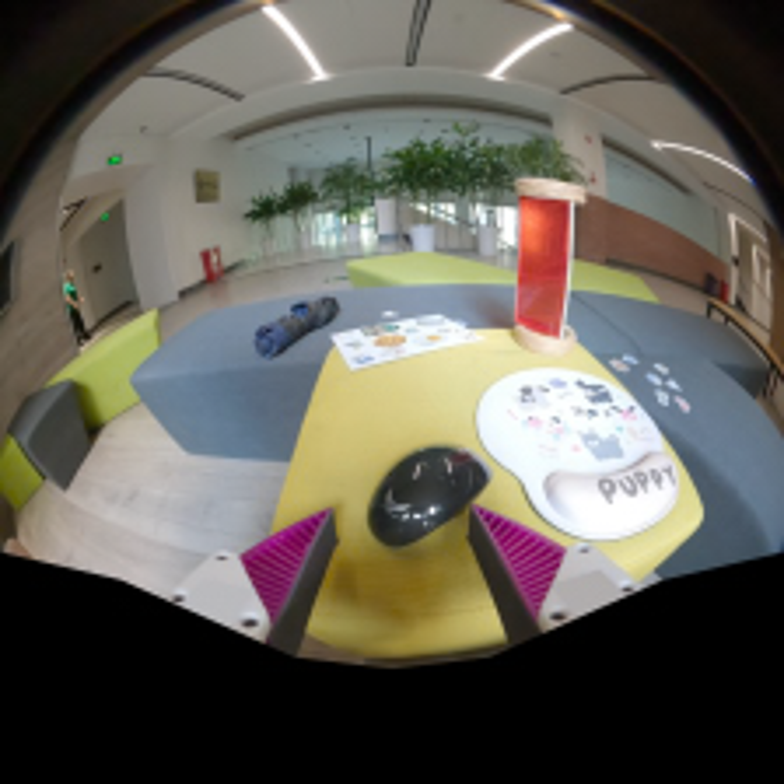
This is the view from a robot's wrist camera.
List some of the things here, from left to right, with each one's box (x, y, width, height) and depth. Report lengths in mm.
1. red fire extinguisher box: [200, 245, 24, 39]; 4118 mm
2. green potted plant: [245, 192, 35, 60]; 5107 mm
3. blue folded umbrella: [256, 298, 84, 59]; 621 mm
4. green potted plant: [280, 182, 38, 66]; 5003 mm
5. green potted plant: [318, 158, 56, 84]; 4955 mm
6. green upholstered bench: [346, 252, 312, 49]; 1160 mm
7. black computer mouse: [368, 444, 122, 102]; 205 mm
8. green potted plant: [385, 136, 70, 116]; 2986 mm
9. white mouse pad: [476, 368, 203, 171]; 237 mm
10. green potted plant: [504, 136, 84, 50]; 2848 mm

